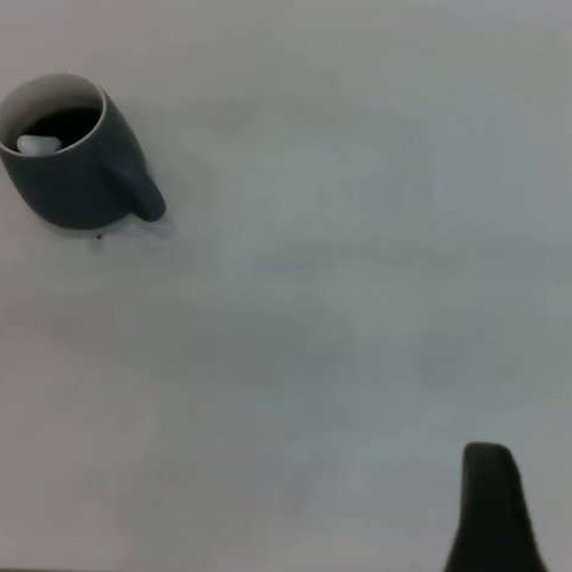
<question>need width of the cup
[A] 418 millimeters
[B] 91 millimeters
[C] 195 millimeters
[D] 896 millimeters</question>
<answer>B</answer>
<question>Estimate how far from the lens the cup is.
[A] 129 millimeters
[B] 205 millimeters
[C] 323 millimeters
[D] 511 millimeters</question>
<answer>D</answer>
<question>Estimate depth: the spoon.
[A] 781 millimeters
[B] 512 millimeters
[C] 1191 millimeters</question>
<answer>B</answer>
